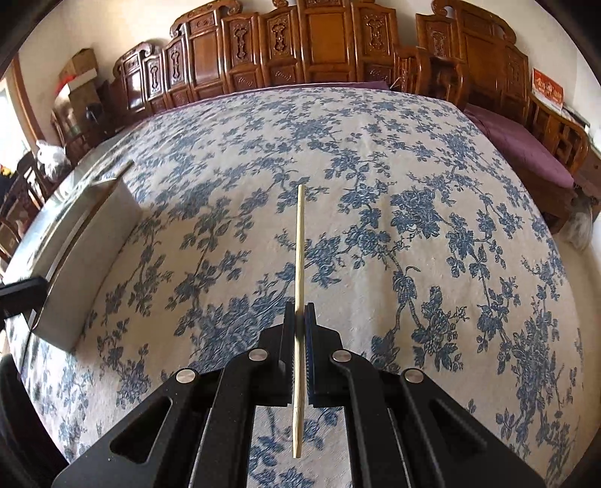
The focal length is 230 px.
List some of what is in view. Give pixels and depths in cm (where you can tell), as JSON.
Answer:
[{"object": "tray", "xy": [94, 240]}, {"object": "purple cushion", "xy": [526, 150]}, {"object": "pale chopstick", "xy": [299, 263], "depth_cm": 15.0}]

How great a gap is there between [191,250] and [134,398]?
0.137 m

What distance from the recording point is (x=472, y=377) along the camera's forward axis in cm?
10.0

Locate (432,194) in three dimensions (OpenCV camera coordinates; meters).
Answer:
(0.134, -0.059, 0.199)

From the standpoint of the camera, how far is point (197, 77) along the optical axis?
1.001 meters

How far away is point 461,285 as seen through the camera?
0.140 m

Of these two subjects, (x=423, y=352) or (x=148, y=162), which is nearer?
(x=423, y=352)

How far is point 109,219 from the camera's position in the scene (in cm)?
18.5

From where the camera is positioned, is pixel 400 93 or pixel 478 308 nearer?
pixel 478 308

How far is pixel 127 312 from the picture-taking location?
15.9cm

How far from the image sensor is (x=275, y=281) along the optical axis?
163 mm

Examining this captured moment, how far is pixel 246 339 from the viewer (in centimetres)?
13.9

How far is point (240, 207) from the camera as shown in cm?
21.6

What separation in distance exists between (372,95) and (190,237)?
480 mm

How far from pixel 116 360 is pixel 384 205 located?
0.271 meters

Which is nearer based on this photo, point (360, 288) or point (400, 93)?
point (360, 288)

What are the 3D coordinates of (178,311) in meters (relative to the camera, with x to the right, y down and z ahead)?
(-0.092, 0.044, 0.156)

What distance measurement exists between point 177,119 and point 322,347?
660 mm
